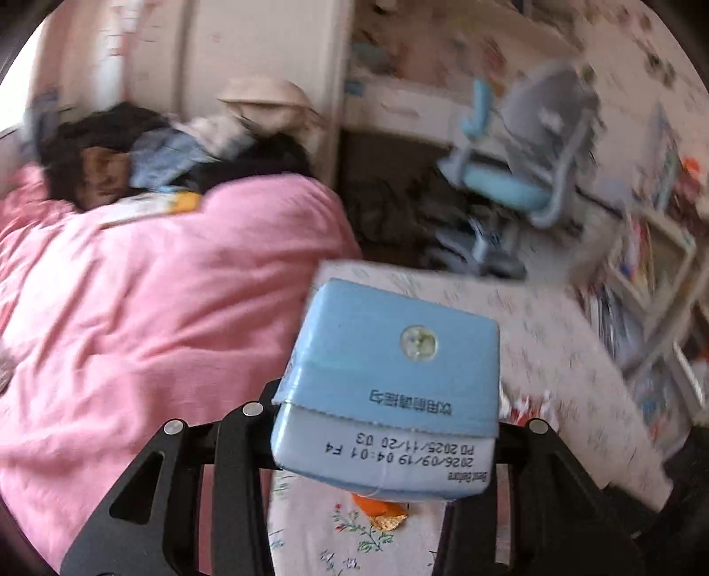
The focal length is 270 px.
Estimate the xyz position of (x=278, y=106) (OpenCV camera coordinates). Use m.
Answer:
(-0.228, -0.556, 0.676)

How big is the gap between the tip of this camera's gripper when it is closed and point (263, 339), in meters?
0.157

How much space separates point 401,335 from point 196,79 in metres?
1.179

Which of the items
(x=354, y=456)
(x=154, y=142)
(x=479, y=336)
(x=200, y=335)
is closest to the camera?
(x=354, y=456)

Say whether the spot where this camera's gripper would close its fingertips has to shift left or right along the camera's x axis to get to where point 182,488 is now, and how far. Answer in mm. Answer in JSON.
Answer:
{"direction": "left", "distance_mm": 46}

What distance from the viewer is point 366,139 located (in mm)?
1335

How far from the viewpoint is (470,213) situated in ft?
4.571

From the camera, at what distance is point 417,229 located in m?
1.315

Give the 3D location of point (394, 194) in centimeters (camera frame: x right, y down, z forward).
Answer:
(22.3, -51.1, 141.2)

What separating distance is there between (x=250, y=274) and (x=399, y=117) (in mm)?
855

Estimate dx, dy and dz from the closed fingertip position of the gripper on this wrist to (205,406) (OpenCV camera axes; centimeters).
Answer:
(-11.6, 5.9, 4.8)

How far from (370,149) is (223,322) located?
139.5 centimetres

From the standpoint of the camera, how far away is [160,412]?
0.151 m

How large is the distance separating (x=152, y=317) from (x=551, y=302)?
59.1cm

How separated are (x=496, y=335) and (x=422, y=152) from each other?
1509mm

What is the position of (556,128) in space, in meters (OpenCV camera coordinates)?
(0.519, -0.408, 0.459)

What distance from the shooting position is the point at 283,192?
0.496m

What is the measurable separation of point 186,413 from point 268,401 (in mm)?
139

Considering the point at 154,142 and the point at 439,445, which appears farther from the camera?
the point at 154,142

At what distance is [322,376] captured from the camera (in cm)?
7.2

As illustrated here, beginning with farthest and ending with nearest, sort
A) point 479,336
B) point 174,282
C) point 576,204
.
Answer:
point 576,204 > point 174,282 > point 479,336

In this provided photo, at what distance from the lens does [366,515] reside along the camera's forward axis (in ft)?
0.498

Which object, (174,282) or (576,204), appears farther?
(576,204)

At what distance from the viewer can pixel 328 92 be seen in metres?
0.754

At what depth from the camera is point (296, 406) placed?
0.067 metres

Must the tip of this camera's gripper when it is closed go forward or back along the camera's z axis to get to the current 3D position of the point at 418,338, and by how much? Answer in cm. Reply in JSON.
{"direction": "back", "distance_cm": 5.0}

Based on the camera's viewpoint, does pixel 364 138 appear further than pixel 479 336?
Yes
